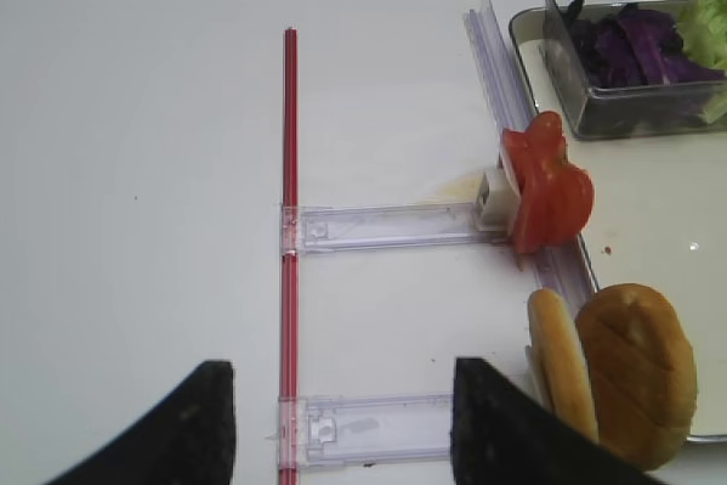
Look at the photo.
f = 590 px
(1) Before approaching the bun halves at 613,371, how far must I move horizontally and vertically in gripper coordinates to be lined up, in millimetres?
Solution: The gripper should go 132 mm to the right and 83 mm down.
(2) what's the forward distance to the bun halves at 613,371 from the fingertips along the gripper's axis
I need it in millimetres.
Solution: 145 mm in the pointing direction.
